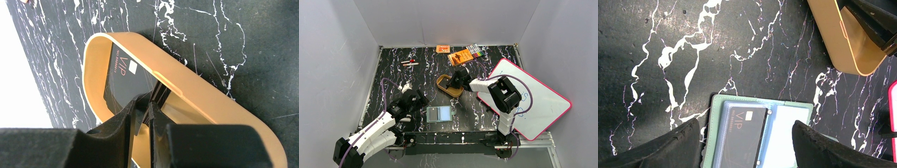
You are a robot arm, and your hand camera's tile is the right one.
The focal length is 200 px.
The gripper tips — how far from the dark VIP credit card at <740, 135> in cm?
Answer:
approx. 8.4 centimetres
